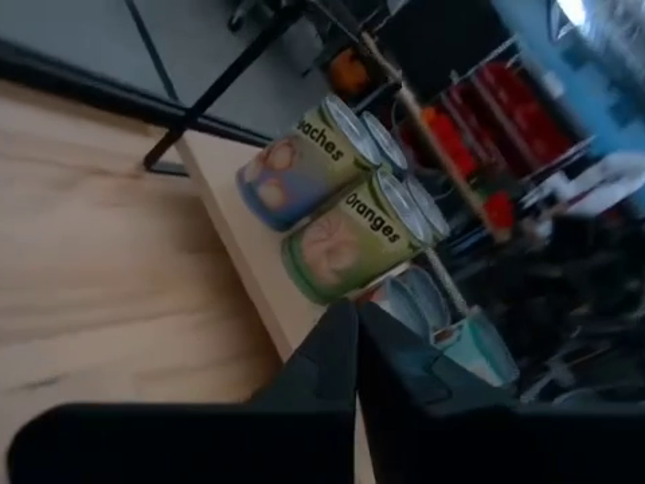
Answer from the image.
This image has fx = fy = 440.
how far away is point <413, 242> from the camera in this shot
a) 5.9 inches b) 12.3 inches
b
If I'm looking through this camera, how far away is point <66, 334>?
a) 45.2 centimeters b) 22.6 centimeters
b
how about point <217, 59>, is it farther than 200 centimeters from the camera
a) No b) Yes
b
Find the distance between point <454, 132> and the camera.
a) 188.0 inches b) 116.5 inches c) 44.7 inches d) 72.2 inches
b
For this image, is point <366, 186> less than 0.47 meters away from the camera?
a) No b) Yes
b
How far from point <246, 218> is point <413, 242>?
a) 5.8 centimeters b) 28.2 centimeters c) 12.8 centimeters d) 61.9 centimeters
c
